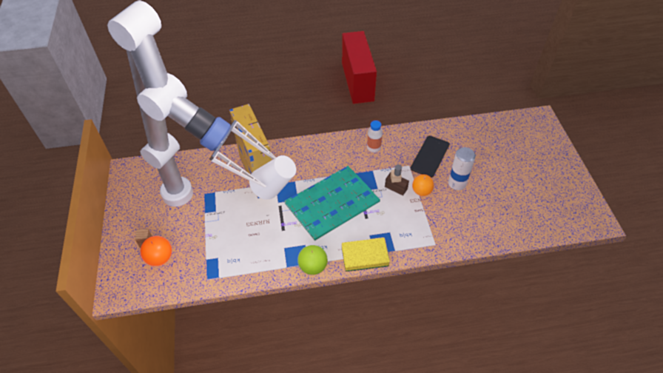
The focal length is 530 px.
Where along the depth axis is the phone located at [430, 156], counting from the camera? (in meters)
Around 1.60 meters
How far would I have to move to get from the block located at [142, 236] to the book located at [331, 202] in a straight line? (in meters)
Around 0.51 meters
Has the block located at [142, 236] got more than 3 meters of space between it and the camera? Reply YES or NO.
NO
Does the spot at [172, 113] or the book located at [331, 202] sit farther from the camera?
The book located at [331, 202]
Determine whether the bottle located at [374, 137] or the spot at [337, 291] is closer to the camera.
The bottle located at [374, 137]
